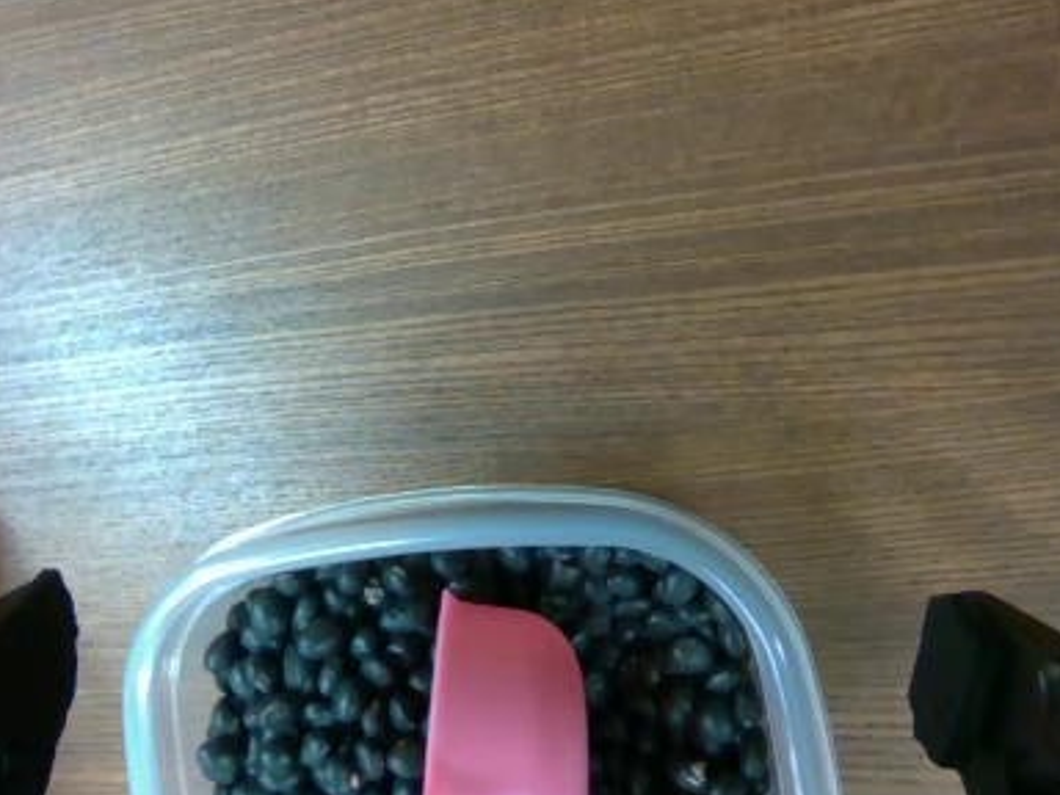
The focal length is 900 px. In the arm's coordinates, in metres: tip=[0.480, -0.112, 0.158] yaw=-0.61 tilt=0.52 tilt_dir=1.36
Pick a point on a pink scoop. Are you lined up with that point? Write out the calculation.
Pink scoop: pixel (509, 688)
Where the gripper would land: (612, 491)
Gap right in the image ≈ -0.022 m
Gap up in the image ≈ -0.045 m
Image right, in the arm's axes = (cos(yaw), sin(yaw)) = (cos(-0.61), sin(-0.61)) = (0.820, -0.573)
Image up, in the arm's axes = (-sin(yaw), cos(yaw)) = (0.573, 0.820)
Move = gap right × image right + gap up × image up = -0.022 × (0.820, -0.573) + (-0.045) × (0.573, 0.820) = (-0.044, -0.024) m
Goal = tip + move = (0.480, -0.112) + (-0.044, -0.024) = (0.436, -0.136) m
Distance to move = √((-0.044)² + (-0.024)²) = 0.050 m
Lined up (within 0.02 m)? 0.050 ≥ 0.02, so no
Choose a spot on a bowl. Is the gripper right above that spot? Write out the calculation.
Bowl: pixel (478, 514)
Where the gripper would land: (612, 491)
Gap right in the image ≈ -0.029 m
Gap up in the image ≈ -0.007 m
Image right, in the arm's axes = (cos(yaw), sin(yaw)) = (cos(-0.61), sin(-0.61)) = (0.820, -0.573)
Image up, in the arm's axes = (-sin(yaw), cos(yaw)) = (0.573, 0.820)
Move = gap right × image right + gap up × image up = -0.029 × (0.820, -0.573) + (-0.007) × (0.573, 0.820) = (-0.028, 0.011) m
Goal = tip + move = (0.480, -0.112) + (-0.028, 0.011) = (0.452, -0.101) m
Distance to move = √((-0.028)² + 0.011²) = 0.030 m
Lined up (within 0.02 m)? 0.030 ≥ 0.02, so no
